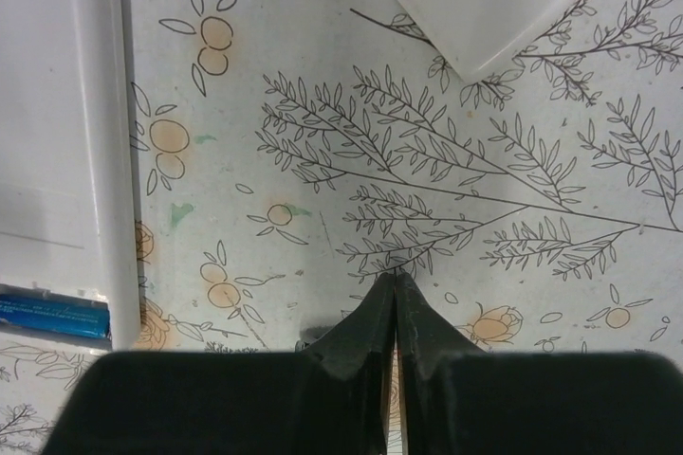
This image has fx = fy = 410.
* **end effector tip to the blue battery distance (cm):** 13.5
